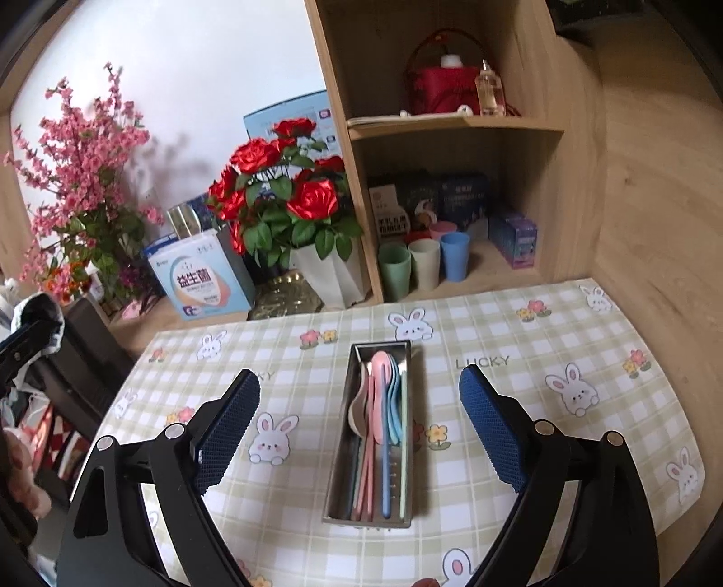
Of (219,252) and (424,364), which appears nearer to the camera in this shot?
(424,364)

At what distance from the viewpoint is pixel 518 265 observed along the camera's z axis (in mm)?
626

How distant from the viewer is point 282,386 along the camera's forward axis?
1.523 ft

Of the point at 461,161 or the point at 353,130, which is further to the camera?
the point at 461,161

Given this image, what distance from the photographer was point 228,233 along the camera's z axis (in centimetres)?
66.7

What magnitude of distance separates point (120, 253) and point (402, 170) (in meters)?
1.12

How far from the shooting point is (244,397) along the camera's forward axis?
0.10m

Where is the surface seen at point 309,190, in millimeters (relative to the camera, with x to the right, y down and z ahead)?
(-74, -174, 418)

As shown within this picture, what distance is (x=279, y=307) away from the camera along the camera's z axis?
0.72m

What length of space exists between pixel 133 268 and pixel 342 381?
39.67 inches

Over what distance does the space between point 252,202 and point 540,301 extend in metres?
0.58

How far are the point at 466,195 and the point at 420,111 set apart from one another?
0.891 feet

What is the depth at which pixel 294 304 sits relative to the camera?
2.332 ft

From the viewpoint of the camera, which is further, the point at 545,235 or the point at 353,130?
the point at 545,235

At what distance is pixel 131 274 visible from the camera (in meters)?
0.87

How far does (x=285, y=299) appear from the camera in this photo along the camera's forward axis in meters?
0.74

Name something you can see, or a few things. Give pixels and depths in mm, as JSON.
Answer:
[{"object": "long steel utensil tray", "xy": [340, 457], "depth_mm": 308}]

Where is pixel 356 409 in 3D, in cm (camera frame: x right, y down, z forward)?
(0.0, 15.2, 36.6)
